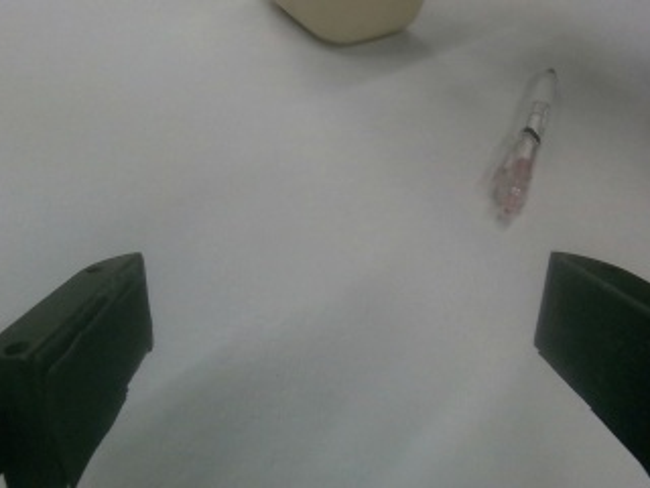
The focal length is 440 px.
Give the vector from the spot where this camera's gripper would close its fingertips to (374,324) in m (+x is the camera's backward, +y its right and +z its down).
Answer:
(-0.036, 0.013, 0.020)

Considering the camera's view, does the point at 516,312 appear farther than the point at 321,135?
No

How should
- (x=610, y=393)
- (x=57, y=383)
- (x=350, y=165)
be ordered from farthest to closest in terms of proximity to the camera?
(x=350, y=165) > (x=610, y=393) > (x=57, y=383)

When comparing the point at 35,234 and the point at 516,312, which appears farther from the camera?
the point at 516,312

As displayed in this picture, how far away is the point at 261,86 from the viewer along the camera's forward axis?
0.217 meters

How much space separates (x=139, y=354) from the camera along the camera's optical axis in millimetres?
81

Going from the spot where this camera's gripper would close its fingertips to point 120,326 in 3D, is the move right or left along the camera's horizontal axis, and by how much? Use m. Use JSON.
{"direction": "left", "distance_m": 0.039}

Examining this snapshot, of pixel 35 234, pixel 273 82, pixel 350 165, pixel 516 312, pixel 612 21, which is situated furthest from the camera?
pixel 612 21

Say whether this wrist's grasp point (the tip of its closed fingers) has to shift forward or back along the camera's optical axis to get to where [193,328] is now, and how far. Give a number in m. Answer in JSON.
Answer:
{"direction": "forward", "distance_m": 0.021}

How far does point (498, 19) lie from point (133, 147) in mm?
284

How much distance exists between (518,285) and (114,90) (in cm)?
19.1

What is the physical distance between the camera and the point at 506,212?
196mm

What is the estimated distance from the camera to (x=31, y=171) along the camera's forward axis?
156 millimetres

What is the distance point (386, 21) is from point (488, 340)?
19.2cm

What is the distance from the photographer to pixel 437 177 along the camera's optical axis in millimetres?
204

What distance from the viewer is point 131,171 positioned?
166 mm

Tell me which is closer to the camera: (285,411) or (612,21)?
(285,411)

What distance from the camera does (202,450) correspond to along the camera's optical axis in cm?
11.5

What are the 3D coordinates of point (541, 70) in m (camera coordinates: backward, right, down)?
(-0.292, 0.140, -0.113)

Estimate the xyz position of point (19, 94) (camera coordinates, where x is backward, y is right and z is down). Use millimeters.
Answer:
(-178, -129, -63)

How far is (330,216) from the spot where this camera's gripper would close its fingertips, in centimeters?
6.4

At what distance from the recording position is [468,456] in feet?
0.428

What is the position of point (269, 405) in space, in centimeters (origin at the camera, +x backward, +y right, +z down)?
(-12.6, -1.6, 4.7)

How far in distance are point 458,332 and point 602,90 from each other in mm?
229

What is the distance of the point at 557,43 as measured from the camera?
1.054 feet

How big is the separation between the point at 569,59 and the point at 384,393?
0.286 m

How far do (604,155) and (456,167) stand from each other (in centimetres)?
9.6
